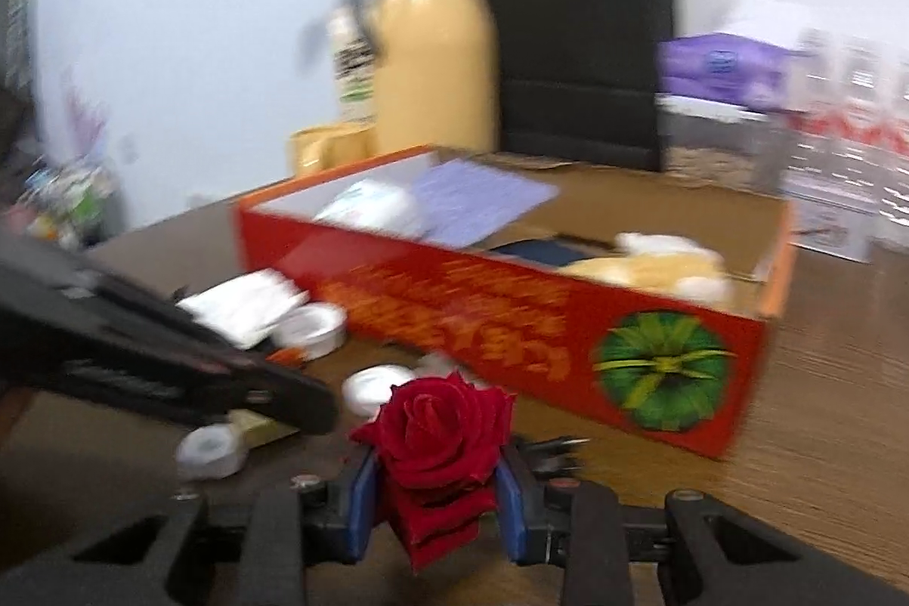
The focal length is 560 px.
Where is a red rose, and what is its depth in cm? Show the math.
Position in the image: (435, 452)
Edges: (402, 385), (481, 516)
Span in the image = sqrt((481 - 402)^2 + (516 - 385)^2) = 153 px
Real span ≈ 3.7 cm
Distance from the camera = focal length * real span / span in the image = 560 * 3.7 / 153 = 13.5 cm
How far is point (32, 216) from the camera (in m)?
1.674
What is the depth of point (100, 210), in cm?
165.9
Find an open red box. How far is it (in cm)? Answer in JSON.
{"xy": [547, 309], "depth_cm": 24.4}
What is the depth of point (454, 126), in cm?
56.4
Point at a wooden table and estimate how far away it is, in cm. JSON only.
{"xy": [887, 460], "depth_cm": 20.6}
